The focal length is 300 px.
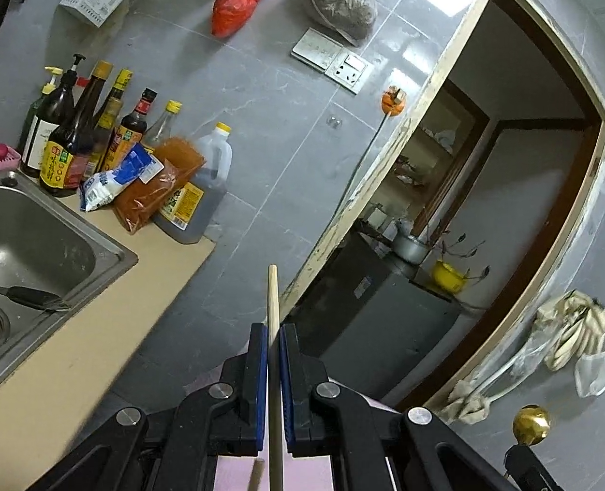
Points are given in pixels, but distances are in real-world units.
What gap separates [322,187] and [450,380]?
822mm

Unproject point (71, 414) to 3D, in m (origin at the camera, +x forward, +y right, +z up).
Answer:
(0.172, -0.201, -0.150)

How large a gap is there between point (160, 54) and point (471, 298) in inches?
59.51

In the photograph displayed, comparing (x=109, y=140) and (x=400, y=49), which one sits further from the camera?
(x=400, y=49)

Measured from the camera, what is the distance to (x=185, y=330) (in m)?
0.75

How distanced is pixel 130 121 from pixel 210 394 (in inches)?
25.42

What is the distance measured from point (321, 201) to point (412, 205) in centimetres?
156.8

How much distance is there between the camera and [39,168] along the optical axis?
0.39m

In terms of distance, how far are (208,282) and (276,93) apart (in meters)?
0.47

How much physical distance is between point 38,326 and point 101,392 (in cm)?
10.2

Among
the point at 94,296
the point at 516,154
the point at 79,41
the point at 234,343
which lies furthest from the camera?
the point at 516,154

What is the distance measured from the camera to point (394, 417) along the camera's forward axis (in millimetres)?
69

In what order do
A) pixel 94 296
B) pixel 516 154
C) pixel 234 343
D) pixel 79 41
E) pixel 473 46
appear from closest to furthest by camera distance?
1. pixel 94 296
2. pixel 79 41
3. pixel 234 343
4. pixel 516 154
5. pixel 473 46

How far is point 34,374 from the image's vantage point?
0.563 feet

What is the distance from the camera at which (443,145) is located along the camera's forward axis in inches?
71.88

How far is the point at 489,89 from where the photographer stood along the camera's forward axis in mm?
1621

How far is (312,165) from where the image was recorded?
2.080ft

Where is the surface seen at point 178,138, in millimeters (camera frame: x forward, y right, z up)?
(559, -255, 227)

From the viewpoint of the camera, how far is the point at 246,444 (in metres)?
0.06

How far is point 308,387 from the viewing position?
0.254 feet

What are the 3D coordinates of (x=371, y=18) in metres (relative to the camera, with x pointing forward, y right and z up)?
(0.472, 0.156, 0.466)
